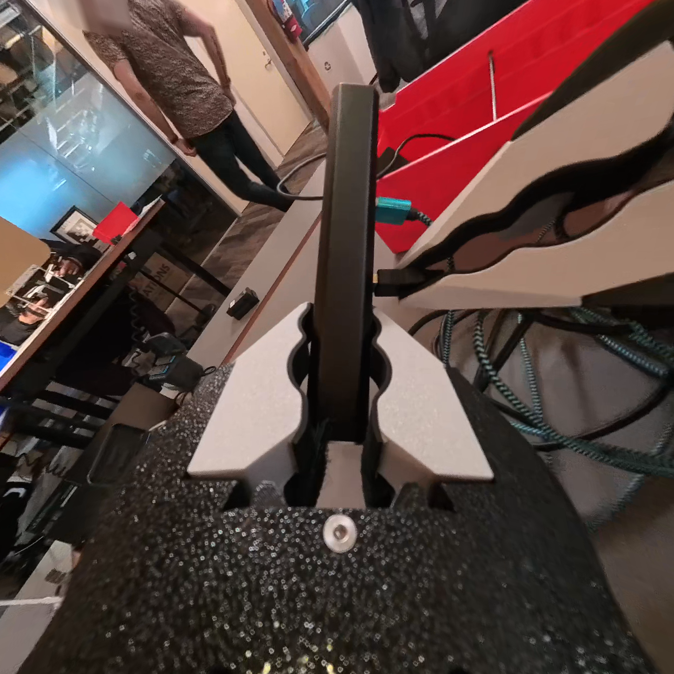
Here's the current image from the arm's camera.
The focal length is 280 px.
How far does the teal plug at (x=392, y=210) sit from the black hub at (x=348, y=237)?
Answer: 3.6 cm
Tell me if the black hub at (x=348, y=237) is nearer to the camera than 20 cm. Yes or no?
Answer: Yes
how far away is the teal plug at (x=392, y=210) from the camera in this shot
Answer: 13.7 cm
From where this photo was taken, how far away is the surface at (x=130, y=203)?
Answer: 313.5 cm
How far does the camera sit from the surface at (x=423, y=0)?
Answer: 137.8 cm
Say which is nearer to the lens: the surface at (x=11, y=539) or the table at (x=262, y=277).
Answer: The table at (x=262, y=277)
